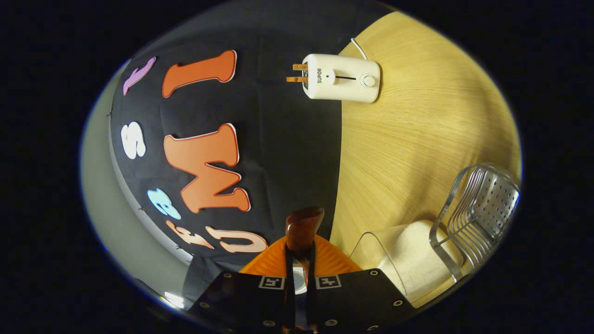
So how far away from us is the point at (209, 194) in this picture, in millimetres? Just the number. 489
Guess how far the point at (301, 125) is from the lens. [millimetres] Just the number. 463
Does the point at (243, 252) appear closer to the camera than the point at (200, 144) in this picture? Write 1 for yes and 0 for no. 0
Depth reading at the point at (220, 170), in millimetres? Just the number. 457
